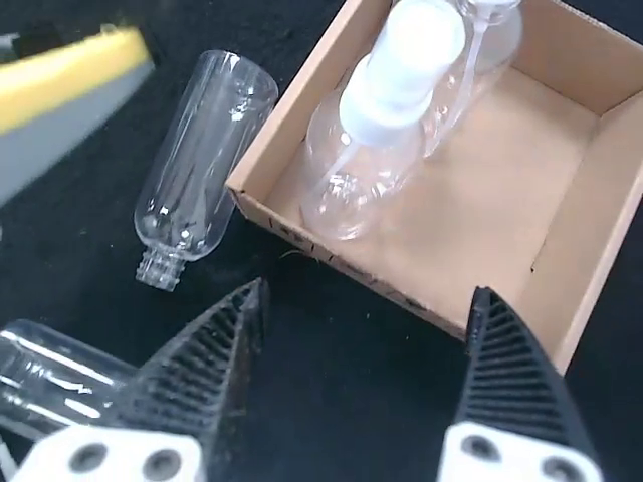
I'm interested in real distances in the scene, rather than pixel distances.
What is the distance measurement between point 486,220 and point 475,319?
5.43 inches

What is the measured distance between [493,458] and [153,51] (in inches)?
4.65

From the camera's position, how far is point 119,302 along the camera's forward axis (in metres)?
0.226

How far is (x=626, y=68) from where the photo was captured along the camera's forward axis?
235 mm

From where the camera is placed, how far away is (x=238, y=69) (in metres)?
0.218

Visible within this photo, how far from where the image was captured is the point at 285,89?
0.818 feet

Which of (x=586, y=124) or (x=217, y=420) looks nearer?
(x=217, y=420)

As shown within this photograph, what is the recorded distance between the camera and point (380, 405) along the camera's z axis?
0.736 ft

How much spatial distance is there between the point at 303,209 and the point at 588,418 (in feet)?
0.579

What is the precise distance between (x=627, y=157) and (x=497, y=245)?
0.070 meters

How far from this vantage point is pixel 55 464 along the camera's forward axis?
68mm

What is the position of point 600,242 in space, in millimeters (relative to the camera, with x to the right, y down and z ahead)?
(120, 3, 193)

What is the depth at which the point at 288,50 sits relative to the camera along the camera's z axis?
0.835 ft

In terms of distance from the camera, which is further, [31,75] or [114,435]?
[31,75]

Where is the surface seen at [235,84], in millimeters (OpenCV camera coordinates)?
(-38, -71, 217)

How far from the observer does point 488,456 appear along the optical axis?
0.255ft

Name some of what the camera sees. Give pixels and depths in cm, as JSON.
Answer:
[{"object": "uncapped bottle", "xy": [200, 166], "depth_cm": 21.2}, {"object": "cardboard box", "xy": [593, 220], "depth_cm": 20.8}]

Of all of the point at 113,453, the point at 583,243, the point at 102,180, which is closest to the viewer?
the point at 113,453
